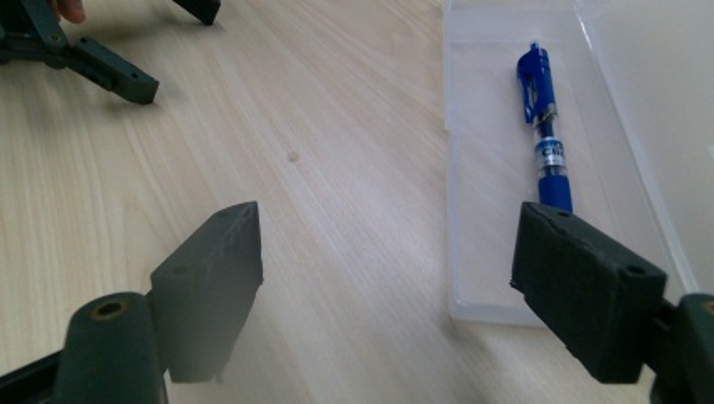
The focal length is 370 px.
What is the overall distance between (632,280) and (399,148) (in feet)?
0.418

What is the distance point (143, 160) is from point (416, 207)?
5.65 inches

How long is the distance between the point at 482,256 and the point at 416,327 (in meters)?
0.039

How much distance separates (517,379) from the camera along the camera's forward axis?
122 mm

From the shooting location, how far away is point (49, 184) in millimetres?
187

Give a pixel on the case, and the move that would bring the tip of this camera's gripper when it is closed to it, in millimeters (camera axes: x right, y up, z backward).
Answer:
(495, 253), offset (47, -14, -35)

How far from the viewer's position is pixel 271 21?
25.5 cm

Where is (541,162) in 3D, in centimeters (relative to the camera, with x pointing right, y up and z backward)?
(8.0, 1.7, -15.8)

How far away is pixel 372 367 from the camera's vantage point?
12.8cm

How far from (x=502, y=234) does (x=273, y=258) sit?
9.6 centimetres

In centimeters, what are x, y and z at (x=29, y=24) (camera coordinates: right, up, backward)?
(-15.8, 8.6, -17.7)

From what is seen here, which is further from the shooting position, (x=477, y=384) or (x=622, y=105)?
(x=622, y=105)

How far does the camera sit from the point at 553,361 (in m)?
0.125

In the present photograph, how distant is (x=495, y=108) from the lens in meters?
0.190

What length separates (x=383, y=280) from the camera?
145 millimetres

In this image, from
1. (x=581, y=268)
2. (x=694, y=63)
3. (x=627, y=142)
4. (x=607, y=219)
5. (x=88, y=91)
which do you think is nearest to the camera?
(x=581, y=268)

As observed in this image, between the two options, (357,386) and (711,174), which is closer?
(357,386)

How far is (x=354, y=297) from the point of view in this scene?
0.467 feet

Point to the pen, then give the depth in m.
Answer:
[544,127], 0.166 m
